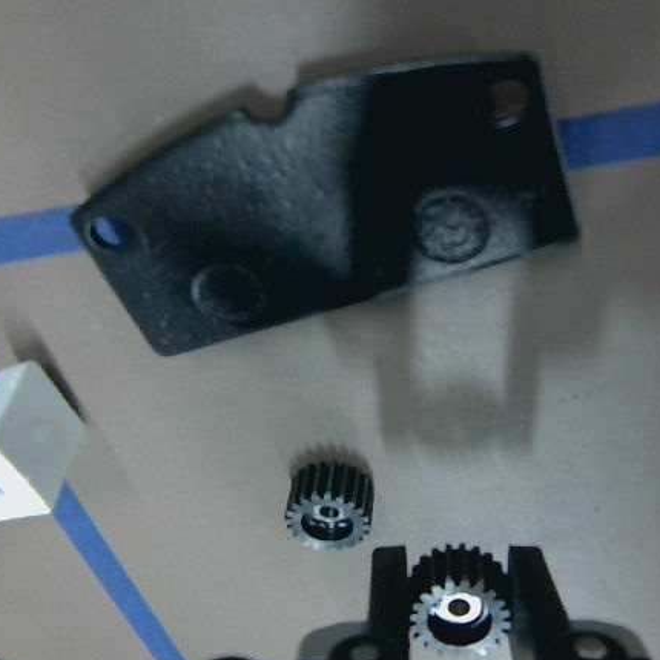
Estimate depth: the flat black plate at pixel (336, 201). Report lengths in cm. Approximately 12.6 cm.
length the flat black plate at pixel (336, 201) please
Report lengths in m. Approximately 0.087 m.
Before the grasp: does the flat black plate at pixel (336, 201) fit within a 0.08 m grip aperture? Yes.
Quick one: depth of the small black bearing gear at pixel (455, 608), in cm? Approximately 12.9 cm.
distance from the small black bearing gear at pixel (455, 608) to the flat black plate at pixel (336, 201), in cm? Approximately 7.6 cm.
